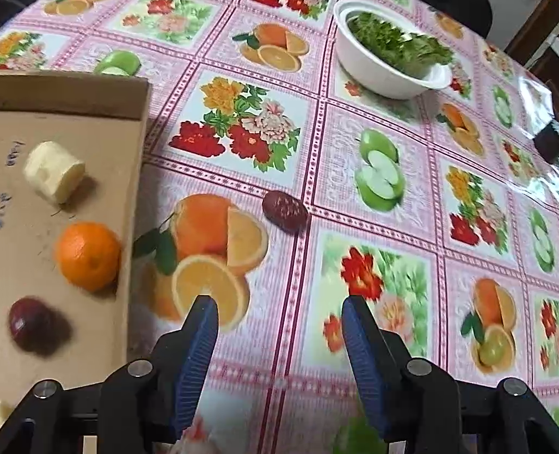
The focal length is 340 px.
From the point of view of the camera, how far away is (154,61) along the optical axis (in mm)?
264

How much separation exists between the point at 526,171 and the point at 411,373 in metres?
0.45

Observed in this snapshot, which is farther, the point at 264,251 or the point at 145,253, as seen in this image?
the point at 264,251

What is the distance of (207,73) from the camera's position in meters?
0.27

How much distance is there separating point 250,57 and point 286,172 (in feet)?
0.45

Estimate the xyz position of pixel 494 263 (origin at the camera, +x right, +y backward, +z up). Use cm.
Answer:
(20.8, -27.6, -3.7)

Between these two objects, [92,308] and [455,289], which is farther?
[455,289]

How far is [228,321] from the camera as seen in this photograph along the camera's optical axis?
18.8 centimetres

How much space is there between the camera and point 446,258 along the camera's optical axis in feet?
0.85

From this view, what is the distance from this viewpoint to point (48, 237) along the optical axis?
0.17 metres

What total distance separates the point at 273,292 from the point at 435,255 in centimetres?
14.4

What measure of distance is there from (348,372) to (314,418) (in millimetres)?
37

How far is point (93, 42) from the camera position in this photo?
251 millimetres

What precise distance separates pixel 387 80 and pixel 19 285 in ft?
1.12

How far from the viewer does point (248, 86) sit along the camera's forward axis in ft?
0.92

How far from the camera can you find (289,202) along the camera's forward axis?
0.719 feet

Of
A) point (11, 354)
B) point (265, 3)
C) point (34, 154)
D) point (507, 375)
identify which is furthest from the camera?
point (265, 3)

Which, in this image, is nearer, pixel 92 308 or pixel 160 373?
pixel 160 373

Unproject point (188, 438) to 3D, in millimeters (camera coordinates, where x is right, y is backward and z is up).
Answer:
(-49, -149, -114)

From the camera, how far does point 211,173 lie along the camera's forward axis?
0.23 meters

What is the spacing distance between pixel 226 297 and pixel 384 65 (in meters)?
0.24

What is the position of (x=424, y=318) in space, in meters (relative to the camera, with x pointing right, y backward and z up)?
(0.108, -0.227, -0.068)

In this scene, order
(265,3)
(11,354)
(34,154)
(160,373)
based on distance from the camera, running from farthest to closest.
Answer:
(265,3)
(34,154)
(11,354)
(160,373)
